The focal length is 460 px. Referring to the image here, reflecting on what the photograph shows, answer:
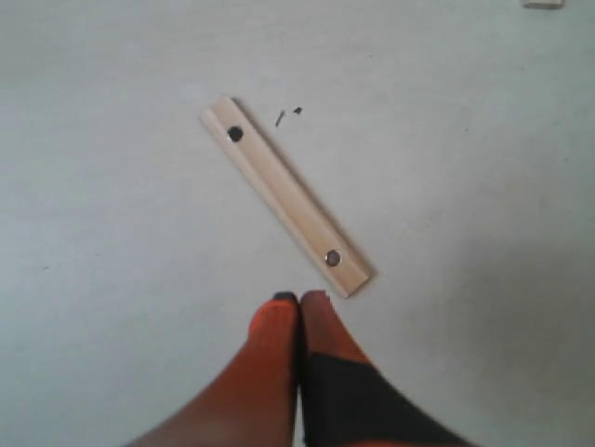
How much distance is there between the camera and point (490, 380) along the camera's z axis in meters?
0.221

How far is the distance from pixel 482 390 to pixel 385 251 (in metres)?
0.080

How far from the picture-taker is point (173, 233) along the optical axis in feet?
0.708

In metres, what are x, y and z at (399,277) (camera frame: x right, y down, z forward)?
(0.050, 0.036, 0.222)

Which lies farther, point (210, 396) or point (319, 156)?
point (319, 156)

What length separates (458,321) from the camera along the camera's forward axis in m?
0.222

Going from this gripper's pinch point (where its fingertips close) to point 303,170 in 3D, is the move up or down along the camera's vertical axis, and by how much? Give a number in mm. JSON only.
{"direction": "up", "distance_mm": 47}

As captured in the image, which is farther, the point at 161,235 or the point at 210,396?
the point at 161,235

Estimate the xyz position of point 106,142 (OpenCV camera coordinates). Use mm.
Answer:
(-89, -29, 217)

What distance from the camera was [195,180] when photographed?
219 mm

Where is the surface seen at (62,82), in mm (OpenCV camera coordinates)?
(-110, -57, 219)

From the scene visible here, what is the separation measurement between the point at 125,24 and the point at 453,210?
0.184m

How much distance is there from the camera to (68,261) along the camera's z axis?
0.691ft

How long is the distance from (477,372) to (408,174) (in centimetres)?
10.0

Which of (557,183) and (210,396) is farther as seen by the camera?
(557,183)

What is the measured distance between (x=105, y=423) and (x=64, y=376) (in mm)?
28

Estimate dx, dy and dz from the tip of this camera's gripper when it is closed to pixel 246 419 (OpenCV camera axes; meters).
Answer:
(-0.009, -0.002, -0.055)

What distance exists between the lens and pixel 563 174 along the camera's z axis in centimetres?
23.3

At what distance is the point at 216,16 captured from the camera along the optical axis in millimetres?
227

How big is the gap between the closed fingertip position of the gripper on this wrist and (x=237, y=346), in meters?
0.104

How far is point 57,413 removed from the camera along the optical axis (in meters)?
0.204

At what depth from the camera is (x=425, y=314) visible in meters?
0.221

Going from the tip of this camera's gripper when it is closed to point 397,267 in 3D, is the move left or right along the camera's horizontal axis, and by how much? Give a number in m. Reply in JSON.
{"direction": "right", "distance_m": 0.048}

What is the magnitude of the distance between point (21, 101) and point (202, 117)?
0.273 ft

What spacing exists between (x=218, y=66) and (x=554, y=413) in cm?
23.4
